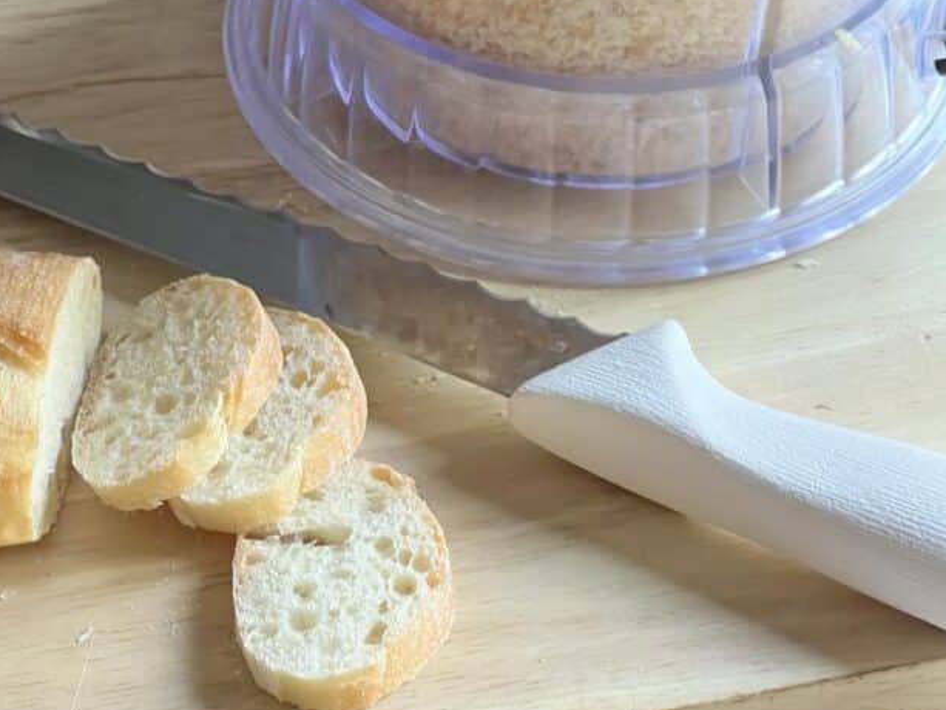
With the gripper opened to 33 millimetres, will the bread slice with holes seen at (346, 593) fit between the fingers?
no
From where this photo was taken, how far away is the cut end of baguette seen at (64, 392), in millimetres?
roughly 651 millimetres
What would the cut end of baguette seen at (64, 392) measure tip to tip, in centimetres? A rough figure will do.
roughly 6 centimetres
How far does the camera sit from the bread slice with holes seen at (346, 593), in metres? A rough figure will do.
roughly 0.62 metres
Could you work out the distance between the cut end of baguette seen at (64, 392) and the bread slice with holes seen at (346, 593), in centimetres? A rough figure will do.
roughly 8 centimetres
